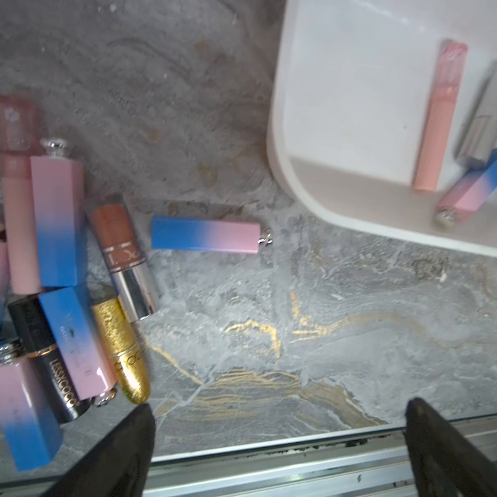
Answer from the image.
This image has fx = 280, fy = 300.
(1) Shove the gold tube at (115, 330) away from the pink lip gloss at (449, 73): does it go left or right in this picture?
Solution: Left
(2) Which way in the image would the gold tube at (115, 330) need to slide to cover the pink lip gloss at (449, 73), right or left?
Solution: Right
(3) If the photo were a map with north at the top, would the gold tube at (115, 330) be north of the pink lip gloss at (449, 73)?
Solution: No
